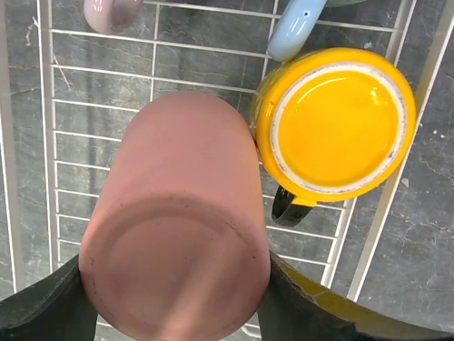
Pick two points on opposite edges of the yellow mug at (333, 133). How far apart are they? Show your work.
Real size ≈ 8.1 cm
Endpoints: (304, 56), (357, 195)
Apparent size = √((357 - 304)² + (195 - 56)²) = 149 px
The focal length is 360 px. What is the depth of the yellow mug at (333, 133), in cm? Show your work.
Distance = focal length · real size / apparent size = 360 · 8.1 / 149 = 19.6 cm
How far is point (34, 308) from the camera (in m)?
0.085
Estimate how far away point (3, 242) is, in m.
0.414
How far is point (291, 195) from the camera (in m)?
0.225
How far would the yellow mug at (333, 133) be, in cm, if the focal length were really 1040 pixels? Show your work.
Distance = focal length · real size / apparent size = 1040 · 8.1 / 149 = 56.5 cm
